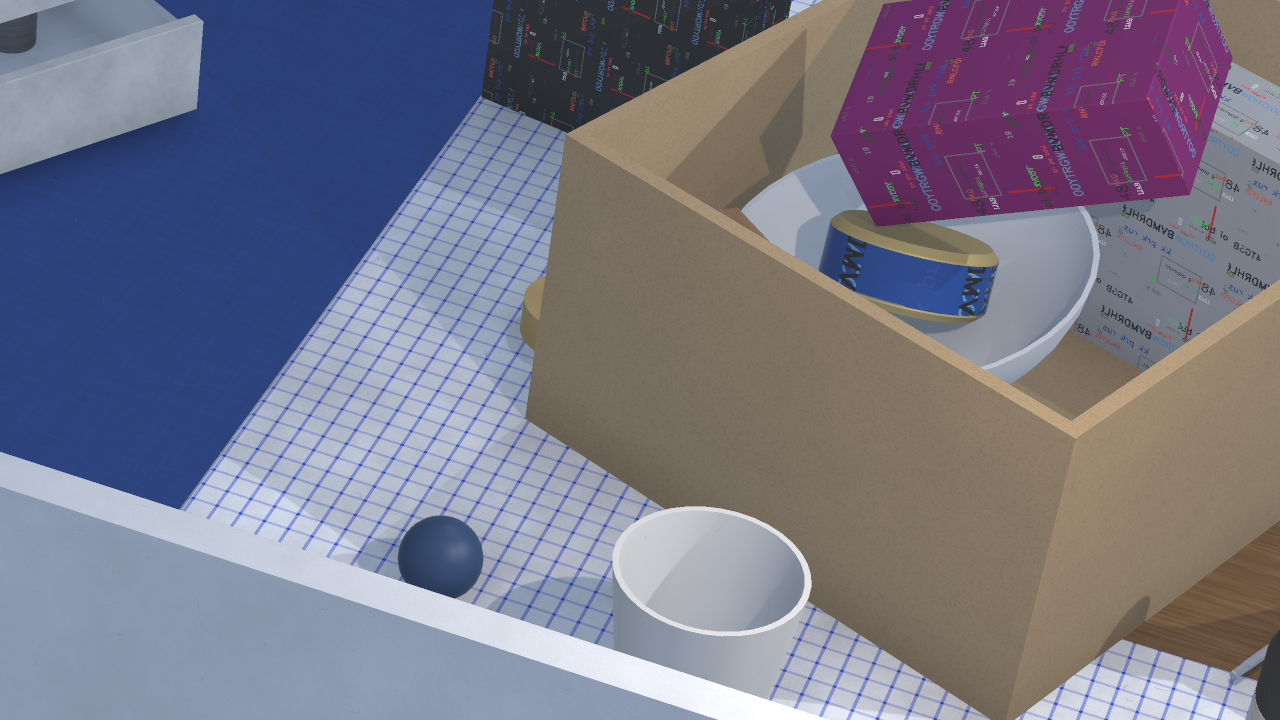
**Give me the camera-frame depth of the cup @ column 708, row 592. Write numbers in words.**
One hundred eighty-one centimetres.

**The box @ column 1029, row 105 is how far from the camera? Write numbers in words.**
One hundred eighty-seven centimetres.

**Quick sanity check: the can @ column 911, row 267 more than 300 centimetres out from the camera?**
No.

